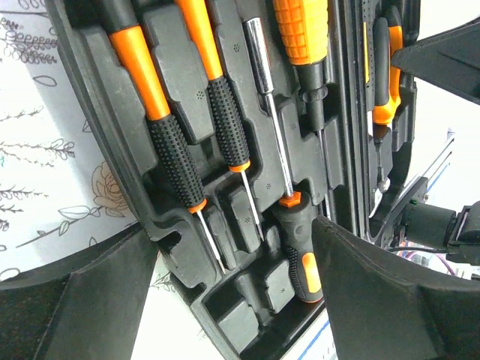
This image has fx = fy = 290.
Q: Tell me: which way should the gripper move sideways to line up with the fat orange handle @ (x=302, y=19), left or right?
[a] left
[b] right
A: b
Q: In the camera view, which way is the fat orange-handled driver @ (x=117, y=14) from the fat orange handle @ (x=302, y=19): left or right?
[a] right
[b] left
A: b
Q: If the gripper picked up the fat orange-handled driver @ (x=117, y=14), would it bring it closer to the camera or farther from the camera to place it at the fat orange handle @ (x=302, y=19)?
[a] farther
[b] closer
A: a
